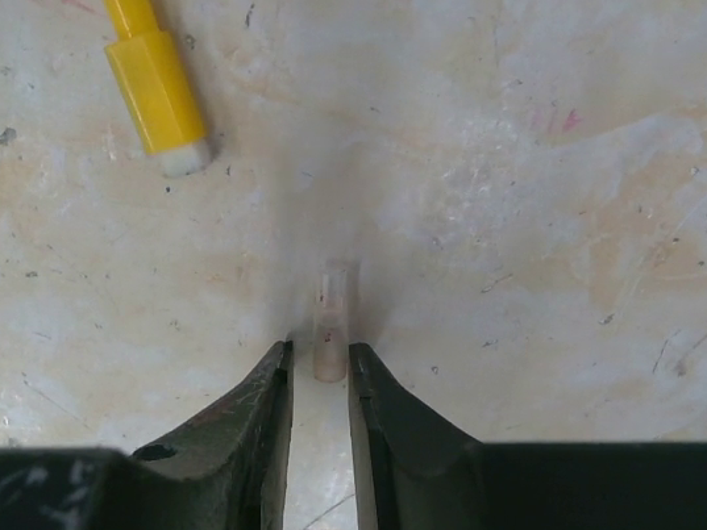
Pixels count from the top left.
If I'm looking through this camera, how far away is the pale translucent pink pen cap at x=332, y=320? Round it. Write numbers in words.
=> six inches
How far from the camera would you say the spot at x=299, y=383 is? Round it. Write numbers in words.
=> six inches
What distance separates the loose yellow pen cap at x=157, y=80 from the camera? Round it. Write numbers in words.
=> four inches
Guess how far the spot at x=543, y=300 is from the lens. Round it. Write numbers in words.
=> six inches
